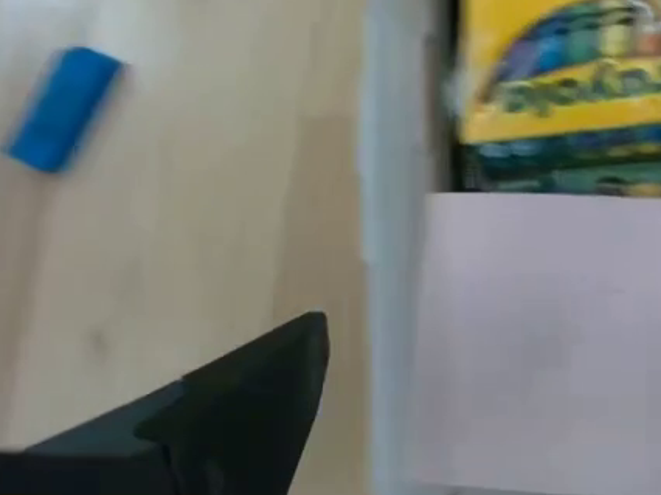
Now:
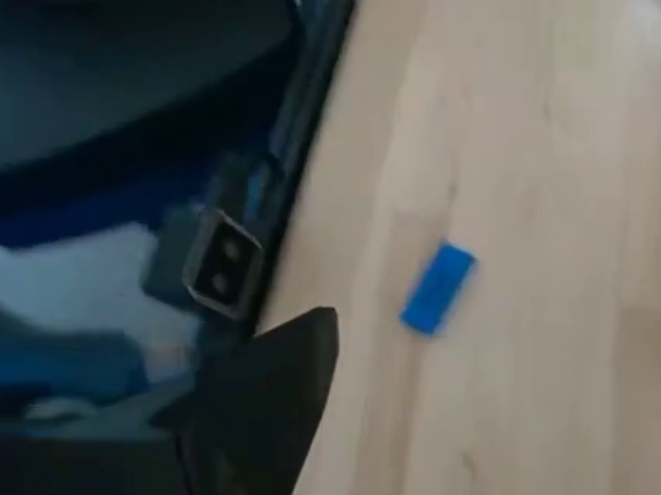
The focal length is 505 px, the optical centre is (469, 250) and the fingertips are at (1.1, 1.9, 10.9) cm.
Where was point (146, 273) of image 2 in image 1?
out of view
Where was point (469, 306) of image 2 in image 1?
[112, 129]
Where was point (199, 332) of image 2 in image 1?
out of view
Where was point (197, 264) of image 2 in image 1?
out of view
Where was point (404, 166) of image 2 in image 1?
out of view
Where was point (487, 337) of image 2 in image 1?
[129, 171]
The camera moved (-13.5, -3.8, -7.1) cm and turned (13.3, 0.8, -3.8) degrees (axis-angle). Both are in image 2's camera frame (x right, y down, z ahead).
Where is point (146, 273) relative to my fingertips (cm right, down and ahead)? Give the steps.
Same point in image 1: out of view, so can't triangulate
Depth ≈ 22.5 cm
Right of the camera = (x − centre x) × depth ÷ focal length = (146 − 469) × 22.5 ÷ 505 = -14.4 cm
Down from the camera = (y − centre y) × depth ÷ focal length = (273 − 250) × 22.5 ÷ 505 = 1.0 cm
Offset = (right, down, depth) − fingertips = (-14.4, 1.0, 22.5) − (1.1, 1.9, 10.9) = (-15.5, -0.9, 11.6) cm
Between the fingers? no
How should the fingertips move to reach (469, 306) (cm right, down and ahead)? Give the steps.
Same point in image 1: (112, 129)
Lens distortion: small
Corrected for the turn = (112, 129) rotated by (-13.3, -0.8, 3.8) degrees = (118, 225)
Shift in x = 118 − 469 = -351 px
Pixels from centre = 118 − 469 = -351 px
Depth = (focal length × move right − pixels from centre × move ahead) ÷ shift = (505 × (-13.5) − (-351) × (-7.1)) ÷ (-351) = (-6817.5 − 2492.1) ÷ (-351) = -9309.6 ÷ (-351) = 26.5 cm
Right of the camera = (x − centre x) × depth ÷ focal length = (469 − 469) × 26.5 ÷ 505 = 0.0 cm
Down from the camera = (y − centre y) × depth ÷ focal length = (306 − 250) × 26.5 ÷ 505 = 2.9 cm
Offset = (right, down, depth) − fingertips = (0.0, 2.9, 26.5) − (1.1, 1.9, 10.9) = (-1.1, 1.0, 15.6) cm
Between the fingers? no
